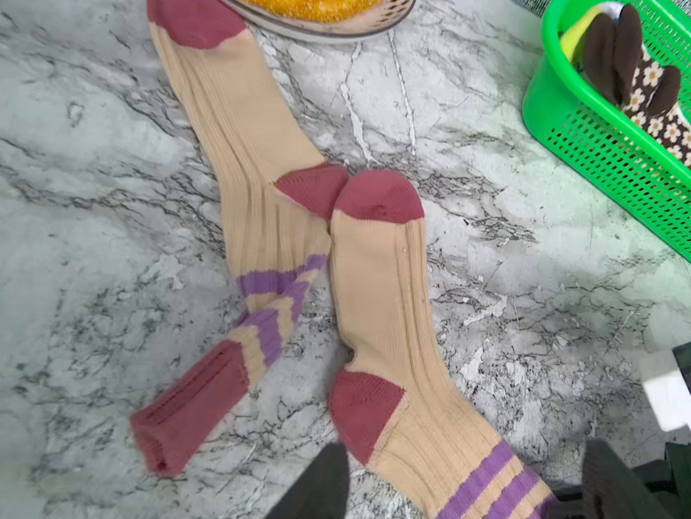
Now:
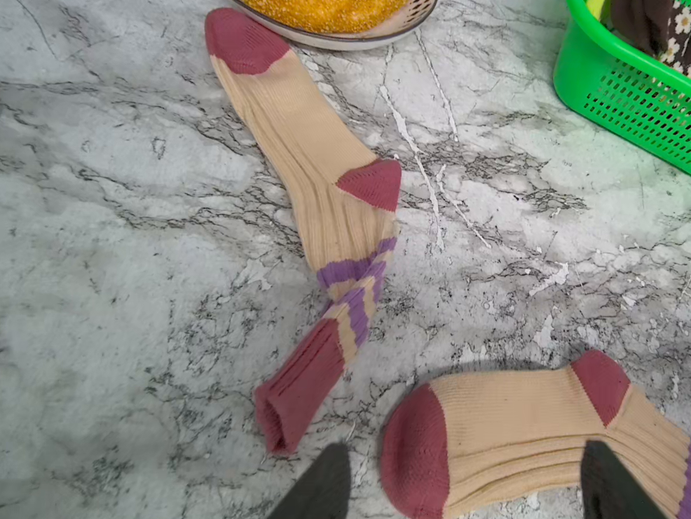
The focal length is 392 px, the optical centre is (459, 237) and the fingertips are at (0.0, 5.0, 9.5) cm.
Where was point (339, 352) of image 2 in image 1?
[243, 374]
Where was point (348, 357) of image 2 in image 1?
[254, 378]
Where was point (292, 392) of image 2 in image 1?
[174, 420]
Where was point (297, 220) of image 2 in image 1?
[224, 218]
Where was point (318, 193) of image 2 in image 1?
[252, 191]
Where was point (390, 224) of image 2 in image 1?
[325, 237]
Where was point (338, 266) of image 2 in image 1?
[259, 276]
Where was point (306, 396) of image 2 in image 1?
[193, 423]
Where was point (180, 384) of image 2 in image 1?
[57, 386]
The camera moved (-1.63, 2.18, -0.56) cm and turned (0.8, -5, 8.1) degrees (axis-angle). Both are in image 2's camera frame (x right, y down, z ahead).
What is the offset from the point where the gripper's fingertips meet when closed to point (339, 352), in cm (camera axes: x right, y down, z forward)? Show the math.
Match in image 1: (243, 374)
Lens distortion: small
Without the rotation = (243, 374) rotated by (-0.8, 5, -8.1) degrees = (305, 400)
Disparity in y = 400 − 352 = 48 px
Pixels from centre = 400 − 237 = 163 px
Depth = (focal length × move down − pixels from centre × move ahead) / disparity = (392 × 2.18 − 163 × (-0.56)) / 48 = (854.56 − (-91.28)) / 48 = 945.84 / 48 = 19.7 cm
Right of the camera ≈ -6.0 cm
Down from the camera ≈ 5.4 cm
From the fingertips = (right, down, depth) − fingertips = (-6.0, 5.4, 19.7) − (0.0, 5.0, 9.5) = (-6.0, 0.4, 10.2) cm
If I closed now, would that point be between the fingertips? no
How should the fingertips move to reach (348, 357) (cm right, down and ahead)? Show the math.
Match in image 1: (254, 378)
Lens distortion: small
Without the rotation = (254, 378) rotated by (-0.8, 5, -8.1) degrees = (316, 403)
Disparity in y = 403 − 357 = 46 px
Pixels from centre = 403 − 237 = 166 px
Depth = (focal length × move down − pixels from centre × move ahead) / disparity = (392 × 2.18 − 166 × (-0.56)) / 46 = (854.56 − (-92.96)) / 46 = 947.52 / 46 = 20.6 cm
Right of the camera ≈ -5.8 cm
Down from the camera ≈ 5.9 cm
From the fingertips = (right, down, depth) − fingertips = (-5.8, 5.9, 20.6) − (0.0, 5.0, 9.5) = (-5.8, 0.9, 11.1) cm
If I closed now, would that point be between the fingertips? no
